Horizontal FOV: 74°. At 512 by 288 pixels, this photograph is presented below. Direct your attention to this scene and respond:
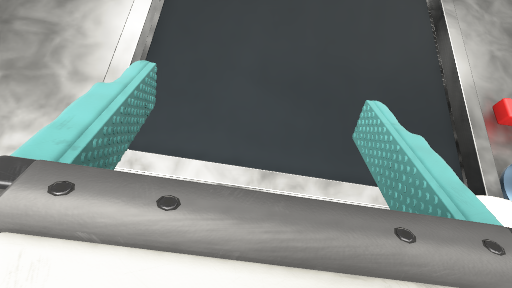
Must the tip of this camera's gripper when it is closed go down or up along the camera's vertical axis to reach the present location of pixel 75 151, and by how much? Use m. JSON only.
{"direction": "down", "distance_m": 0.025}

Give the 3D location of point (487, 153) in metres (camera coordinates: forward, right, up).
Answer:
(0.550, 0.373, -0.015)

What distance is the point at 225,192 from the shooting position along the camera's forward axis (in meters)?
0.075

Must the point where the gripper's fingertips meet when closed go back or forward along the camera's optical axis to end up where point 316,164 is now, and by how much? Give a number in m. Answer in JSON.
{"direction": "forward", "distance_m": 0.339}

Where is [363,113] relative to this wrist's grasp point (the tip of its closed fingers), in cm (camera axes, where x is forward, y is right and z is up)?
(0.0, 5.6, -0.6)

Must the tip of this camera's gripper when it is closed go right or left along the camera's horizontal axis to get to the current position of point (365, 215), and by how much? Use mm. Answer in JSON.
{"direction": "right", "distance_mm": 22}

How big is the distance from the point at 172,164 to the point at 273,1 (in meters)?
0.403

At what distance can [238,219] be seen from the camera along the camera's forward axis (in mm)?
68

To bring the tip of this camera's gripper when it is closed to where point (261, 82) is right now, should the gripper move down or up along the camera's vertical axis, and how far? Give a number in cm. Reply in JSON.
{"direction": "up", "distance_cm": 8.2}

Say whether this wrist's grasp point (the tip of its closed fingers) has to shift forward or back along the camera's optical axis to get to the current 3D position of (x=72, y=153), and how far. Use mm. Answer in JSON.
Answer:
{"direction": "back", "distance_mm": 89}

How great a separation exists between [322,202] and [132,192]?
0.041m

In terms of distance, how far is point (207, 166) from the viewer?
465 millimetres

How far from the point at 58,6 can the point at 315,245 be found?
686 millimetres

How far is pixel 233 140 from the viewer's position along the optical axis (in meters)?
0.519

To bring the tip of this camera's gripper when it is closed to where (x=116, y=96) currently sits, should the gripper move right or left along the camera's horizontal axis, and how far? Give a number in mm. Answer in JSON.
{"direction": "left", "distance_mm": 56}

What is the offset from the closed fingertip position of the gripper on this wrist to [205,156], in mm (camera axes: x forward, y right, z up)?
(316, -76, -41)

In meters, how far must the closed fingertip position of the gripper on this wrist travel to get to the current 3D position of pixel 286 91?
0.402

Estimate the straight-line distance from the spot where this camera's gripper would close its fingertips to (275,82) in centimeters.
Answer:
40.8

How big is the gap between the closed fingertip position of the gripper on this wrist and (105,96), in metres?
0.082

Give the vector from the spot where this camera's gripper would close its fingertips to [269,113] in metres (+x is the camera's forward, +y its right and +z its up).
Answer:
(0.367, 0.020, 0.027)
